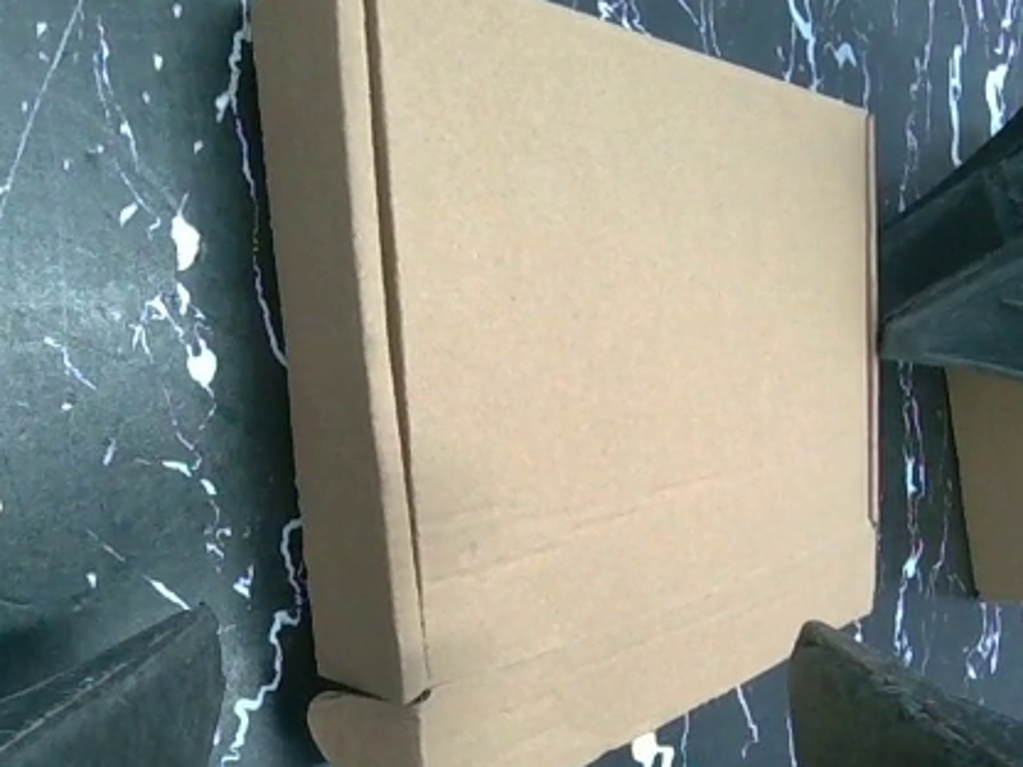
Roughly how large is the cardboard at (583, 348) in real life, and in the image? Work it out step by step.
Actual span ≈ 15.6 cm
Edge pixels: (555, 7), (616, 747)
Span in the image = √((616 - 555)² + (747 - 7)²) = 743 px
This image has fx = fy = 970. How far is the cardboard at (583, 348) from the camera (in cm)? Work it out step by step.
Distance = focal length · actual span / span in the image = 970 · 15.6 / 743 = 20.4 cm
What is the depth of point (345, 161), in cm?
16.1
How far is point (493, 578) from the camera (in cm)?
18.7
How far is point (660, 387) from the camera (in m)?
0.22
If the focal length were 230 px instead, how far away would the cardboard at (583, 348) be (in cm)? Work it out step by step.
Distance = focal length · actual span / span in the image = 230 · 15.6 / 743 = 4.8 cm
